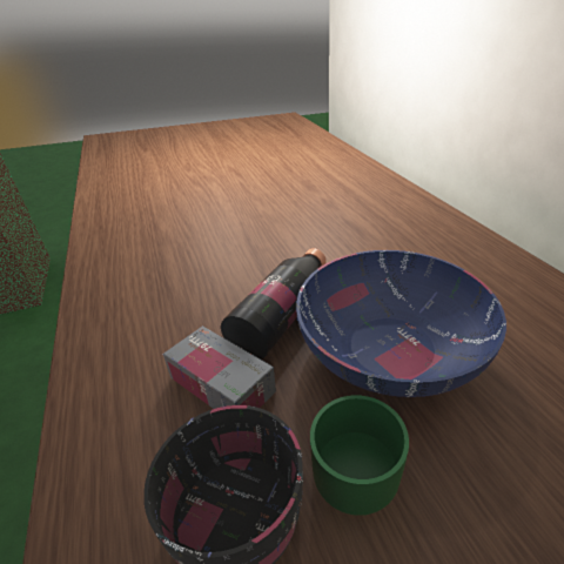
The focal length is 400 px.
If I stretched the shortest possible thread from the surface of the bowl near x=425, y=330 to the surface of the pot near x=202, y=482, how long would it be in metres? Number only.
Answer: 0.07
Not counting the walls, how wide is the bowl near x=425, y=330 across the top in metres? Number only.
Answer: 0.20
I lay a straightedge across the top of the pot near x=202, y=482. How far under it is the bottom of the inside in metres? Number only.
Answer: 0.06
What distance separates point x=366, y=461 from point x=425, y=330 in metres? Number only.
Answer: 0.18
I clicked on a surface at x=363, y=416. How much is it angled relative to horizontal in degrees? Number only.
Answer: 89
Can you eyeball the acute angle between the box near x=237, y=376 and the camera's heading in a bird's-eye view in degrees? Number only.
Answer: 47
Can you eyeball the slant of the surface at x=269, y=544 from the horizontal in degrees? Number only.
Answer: 88
